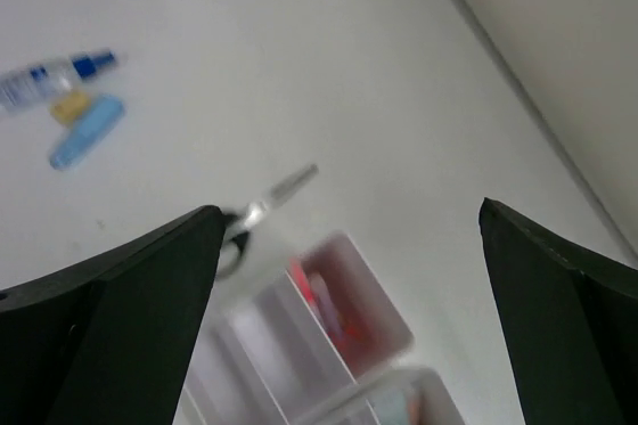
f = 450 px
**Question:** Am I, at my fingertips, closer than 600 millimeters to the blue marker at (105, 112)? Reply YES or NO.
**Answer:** YES

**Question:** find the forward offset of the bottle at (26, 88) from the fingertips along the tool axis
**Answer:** 239 millimeters

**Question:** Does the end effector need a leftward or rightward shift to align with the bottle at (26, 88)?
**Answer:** Left

